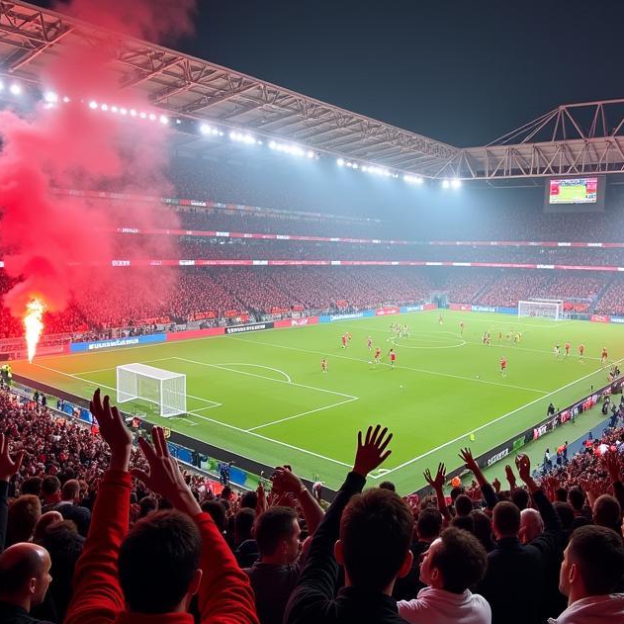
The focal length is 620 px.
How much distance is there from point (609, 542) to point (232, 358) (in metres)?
40.3

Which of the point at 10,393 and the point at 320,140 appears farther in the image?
the point at 320,140

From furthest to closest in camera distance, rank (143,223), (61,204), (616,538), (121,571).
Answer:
(143,223)
(61,204)
(616,538)
(121,571)

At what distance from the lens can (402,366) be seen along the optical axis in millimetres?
40192

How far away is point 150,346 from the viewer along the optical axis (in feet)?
154

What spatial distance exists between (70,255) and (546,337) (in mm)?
38883

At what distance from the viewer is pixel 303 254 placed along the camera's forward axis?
77.7m

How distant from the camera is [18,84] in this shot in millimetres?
40962

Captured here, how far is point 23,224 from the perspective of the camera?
1708 inches

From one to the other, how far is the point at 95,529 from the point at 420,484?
19.5 m

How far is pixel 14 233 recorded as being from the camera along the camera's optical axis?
44.5m

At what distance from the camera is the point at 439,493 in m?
7.11

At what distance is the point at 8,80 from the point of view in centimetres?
4026

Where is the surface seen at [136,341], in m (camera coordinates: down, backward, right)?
(2.29, -47.46, -12.86)

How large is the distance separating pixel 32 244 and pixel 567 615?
45622 mm

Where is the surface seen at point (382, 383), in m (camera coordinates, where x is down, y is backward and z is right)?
(4.12, -35.25, 4.09)

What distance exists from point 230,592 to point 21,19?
3947 centimetres

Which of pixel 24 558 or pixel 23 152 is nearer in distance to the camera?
pixel 24 558

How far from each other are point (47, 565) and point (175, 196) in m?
62.7

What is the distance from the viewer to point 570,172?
240 ft

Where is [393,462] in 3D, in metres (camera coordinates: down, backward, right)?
(5.73, -23.14, 3.12)

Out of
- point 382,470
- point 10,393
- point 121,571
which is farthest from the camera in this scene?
point 10,393

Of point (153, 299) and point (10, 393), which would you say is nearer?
point (10, 393)
